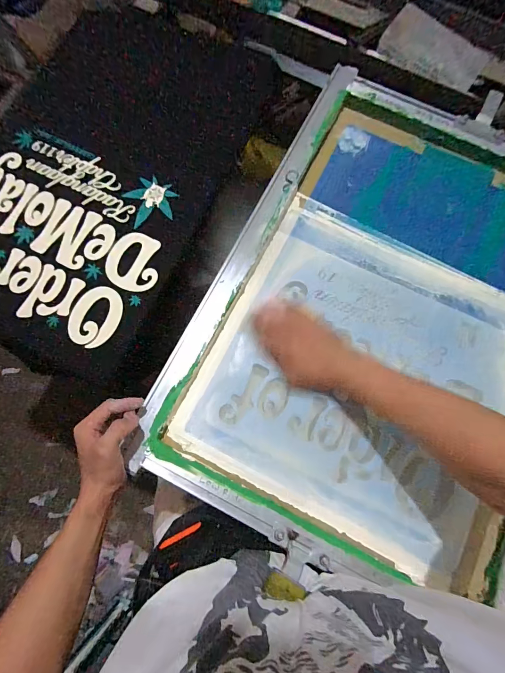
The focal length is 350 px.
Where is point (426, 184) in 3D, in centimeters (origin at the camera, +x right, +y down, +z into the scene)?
(29.7, -25.5, 66.6)

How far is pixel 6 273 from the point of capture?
58.4 centimetres

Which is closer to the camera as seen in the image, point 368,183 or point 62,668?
point 62,668

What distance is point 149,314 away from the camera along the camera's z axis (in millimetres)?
581

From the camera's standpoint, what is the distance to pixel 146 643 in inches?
11.14

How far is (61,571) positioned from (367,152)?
77.0 centimetres

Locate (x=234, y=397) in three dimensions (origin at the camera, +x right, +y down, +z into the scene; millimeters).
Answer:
(-29, 95, 505)

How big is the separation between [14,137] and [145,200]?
11.38 inches

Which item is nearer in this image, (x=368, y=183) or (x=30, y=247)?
(x=30, y=247)

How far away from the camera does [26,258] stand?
23.33 inches

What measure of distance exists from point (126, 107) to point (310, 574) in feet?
2.662

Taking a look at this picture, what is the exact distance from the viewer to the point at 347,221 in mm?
621

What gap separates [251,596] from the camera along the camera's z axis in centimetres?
34.0

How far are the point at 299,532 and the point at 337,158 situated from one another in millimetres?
615

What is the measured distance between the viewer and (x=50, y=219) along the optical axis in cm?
61.7

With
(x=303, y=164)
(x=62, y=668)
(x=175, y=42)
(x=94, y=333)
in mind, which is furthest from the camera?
(x=175, y=42)

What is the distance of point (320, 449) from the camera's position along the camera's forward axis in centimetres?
49.8

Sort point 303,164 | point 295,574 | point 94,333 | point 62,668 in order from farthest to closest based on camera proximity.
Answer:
point 303,164 → point 94,333 → point 295,574 → point 62,668

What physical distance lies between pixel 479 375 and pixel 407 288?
0.167 meters

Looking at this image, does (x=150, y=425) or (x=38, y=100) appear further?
(x=38, y=100)

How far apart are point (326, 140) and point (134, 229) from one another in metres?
0.374

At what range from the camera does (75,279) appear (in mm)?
585

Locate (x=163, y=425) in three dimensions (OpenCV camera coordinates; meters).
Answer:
(-0.126, 0.128, 0.467)
